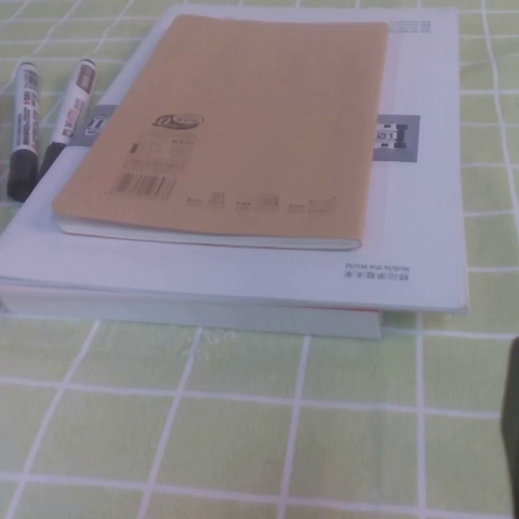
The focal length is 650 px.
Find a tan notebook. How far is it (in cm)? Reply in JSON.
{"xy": [238, 143], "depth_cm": 33.6}
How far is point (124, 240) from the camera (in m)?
0.30
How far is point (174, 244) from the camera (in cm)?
29.4
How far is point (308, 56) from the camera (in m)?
0.40
